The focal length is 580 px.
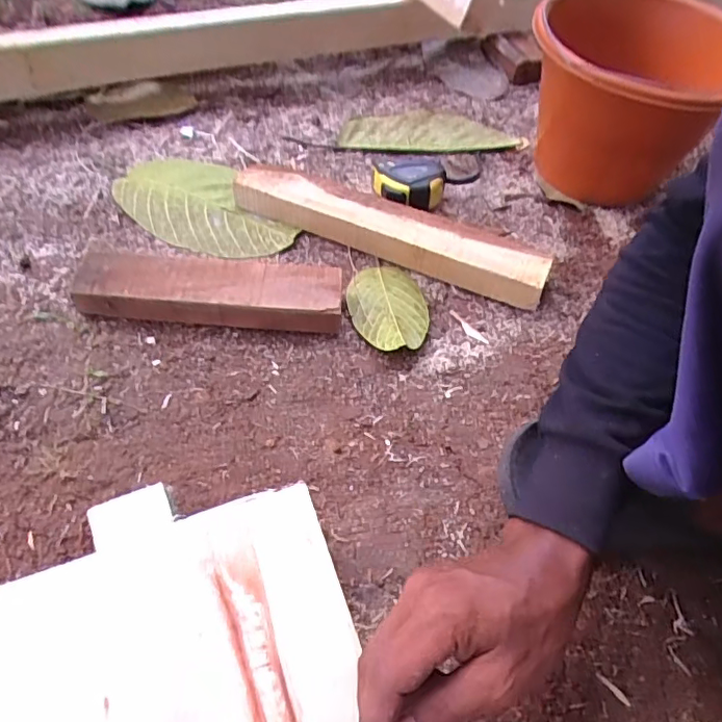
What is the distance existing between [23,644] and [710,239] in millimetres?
420

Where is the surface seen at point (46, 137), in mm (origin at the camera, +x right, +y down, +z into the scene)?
(-395, -280, 726)

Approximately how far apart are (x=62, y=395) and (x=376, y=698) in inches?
14.84

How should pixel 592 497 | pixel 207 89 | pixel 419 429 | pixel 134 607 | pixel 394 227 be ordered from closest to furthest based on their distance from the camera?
pixel 592 497 < pixel 134 607 < pixel 419 429 < pixel 394 227 < pixel 207 89

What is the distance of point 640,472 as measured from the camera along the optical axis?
32.4cm

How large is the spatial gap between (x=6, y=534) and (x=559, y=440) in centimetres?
40.7

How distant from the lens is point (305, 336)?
564 mm

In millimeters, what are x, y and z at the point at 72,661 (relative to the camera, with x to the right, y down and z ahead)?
(-175, 181, 350)

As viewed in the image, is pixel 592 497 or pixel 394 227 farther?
pixel 394 227

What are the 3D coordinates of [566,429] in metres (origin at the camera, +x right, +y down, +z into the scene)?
(0.124, 0.041, 0.348)

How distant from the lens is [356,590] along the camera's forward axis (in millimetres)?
425

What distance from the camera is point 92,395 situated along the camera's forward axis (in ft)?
1.674

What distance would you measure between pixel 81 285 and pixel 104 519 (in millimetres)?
242

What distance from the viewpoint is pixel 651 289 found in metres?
0.355

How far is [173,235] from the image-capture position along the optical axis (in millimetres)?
633

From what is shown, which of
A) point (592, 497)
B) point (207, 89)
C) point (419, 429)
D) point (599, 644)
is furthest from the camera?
point (207, 89)

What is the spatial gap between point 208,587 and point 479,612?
0.183 m

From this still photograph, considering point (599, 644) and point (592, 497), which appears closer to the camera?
point (592, 497)

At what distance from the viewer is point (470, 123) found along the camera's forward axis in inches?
32.08

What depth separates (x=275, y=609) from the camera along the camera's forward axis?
14.52 inches

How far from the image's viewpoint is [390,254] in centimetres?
62.6

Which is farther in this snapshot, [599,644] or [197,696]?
[599,644]

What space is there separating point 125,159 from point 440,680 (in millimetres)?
668
